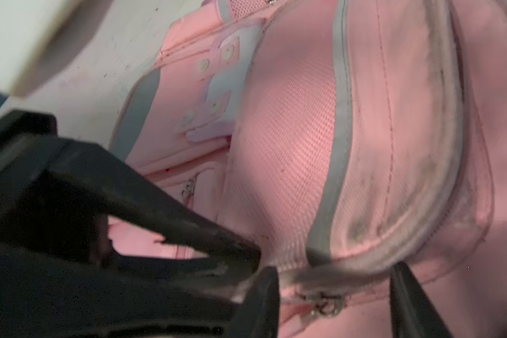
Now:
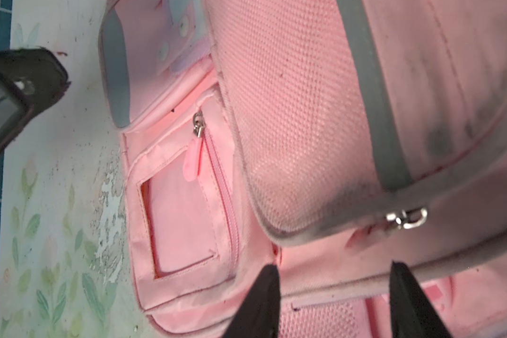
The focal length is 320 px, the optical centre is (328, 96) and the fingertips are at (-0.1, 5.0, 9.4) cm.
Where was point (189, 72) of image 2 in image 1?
[203, 143]
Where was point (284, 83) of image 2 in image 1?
[282, 177]
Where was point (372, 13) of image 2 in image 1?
[355, 143]
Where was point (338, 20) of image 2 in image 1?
[332, 141]
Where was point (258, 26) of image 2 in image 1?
[280, 129]
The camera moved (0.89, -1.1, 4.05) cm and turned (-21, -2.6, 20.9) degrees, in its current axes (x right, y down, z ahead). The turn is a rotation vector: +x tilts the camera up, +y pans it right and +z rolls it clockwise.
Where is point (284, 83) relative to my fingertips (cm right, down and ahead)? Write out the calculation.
Match in image 1: (282, 177)
Lens distortion: small, but non-square pixels can throw off triangulation
Depth by eye ≈ 13.4 cm
Right of the camera = (x - centre x) · depth / focal length = (284 - 328) · 13.4 / 320 = -1.8 cm
Down from the camera = (y - centre y) · depth / focal length = (83 - 96) · 13.4 / 320 = -0.5 cm
Offset = (right, down, depth) - fingertips = (-1.8, -0.5, 13.4) - (-0.1, 5.0, 9.4) = (-1.7, -5.5, 4.0) cm
Is that point where the fingertips would close? no
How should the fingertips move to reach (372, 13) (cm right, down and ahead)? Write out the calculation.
Match in image 1: (355, 143)
Lens distortion: small
Corrected for the turn = (355, 143) rotated by (21, 2.6, -20.9) degrees = (364, 11)
Shift in x = 364 - 372 = -8 px, too small to triangulate
Depth by eye ≈ 10.3 cm
Right of the camera ≈ 1.4 cm
Down from the camera ≈ -2.5 cm
Offset = (right, down, depth) - fingertips = (1.4, -2.5, 10.3) - (-0.1, 5.0, 9.4) = (1.5, -7.5, 0.9) cm
Is that point where the fingertips would close? no
